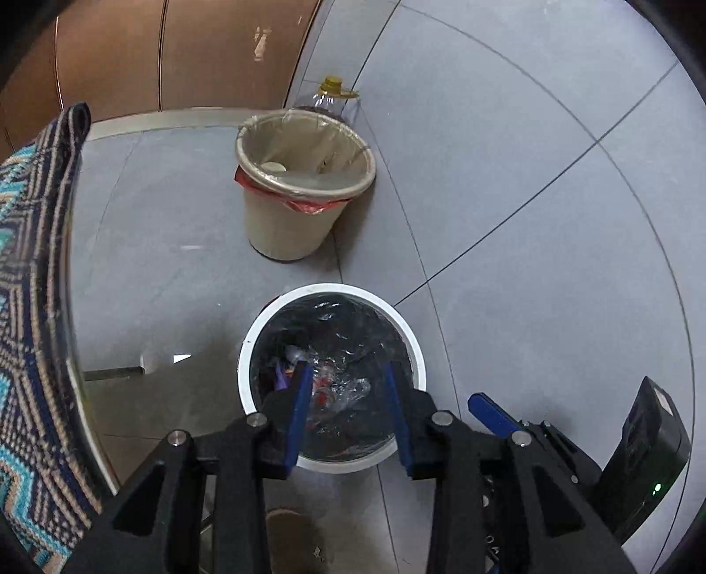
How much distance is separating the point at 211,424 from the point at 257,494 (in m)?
0.511

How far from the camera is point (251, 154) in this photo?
1.496 feet

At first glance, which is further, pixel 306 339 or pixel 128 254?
pixel 128 254

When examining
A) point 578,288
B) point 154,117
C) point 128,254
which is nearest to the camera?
point 578,288

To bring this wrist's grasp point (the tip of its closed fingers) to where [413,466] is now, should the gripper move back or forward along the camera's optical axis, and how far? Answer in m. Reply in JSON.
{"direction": "back", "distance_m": 0.066}

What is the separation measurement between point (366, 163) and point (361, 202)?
9.9cm

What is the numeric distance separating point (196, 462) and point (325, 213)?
1.555 feet

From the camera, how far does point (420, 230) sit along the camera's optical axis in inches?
15.37

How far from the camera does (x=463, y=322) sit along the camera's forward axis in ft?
1.046

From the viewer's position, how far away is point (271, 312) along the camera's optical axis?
0.317 meters

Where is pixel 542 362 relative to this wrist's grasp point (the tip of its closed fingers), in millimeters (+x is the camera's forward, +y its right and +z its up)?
(81, 191, -30)

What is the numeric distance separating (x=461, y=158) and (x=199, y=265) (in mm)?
570

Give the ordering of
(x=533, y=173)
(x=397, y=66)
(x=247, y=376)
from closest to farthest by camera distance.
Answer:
(x=533, y=173) < (x=247, y=376) < (x=397, y=66)

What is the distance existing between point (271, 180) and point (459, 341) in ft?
1.184

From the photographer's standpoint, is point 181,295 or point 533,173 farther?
point 181,295

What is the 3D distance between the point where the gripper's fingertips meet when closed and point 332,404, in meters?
0.350

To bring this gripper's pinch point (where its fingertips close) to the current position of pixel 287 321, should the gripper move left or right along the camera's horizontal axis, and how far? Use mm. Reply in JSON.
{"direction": "left", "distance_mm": 83}

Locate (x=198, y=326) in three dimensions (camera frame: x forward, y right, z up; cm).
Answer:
(50.9, -31.9, -6.1)

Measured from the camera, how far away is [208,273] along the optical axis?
562 mm

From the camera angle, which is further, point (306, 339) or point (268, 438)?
point (306, 339)

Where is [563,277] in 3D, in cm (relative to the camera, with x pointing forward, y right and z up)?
(19.0, 19.6, 1.8)

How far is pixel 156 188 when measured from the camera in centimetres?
58.1

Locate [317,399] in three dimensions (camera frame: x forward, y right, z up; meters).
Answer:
(0.443, -0.054, -0.177)

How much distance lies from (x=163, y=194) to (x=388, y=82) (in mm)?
637

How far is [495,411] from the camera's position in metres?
0.158

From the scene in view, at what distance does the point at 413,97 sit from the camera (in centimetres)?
36.6

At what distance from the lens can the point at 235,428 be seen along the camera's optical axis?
6.9cm
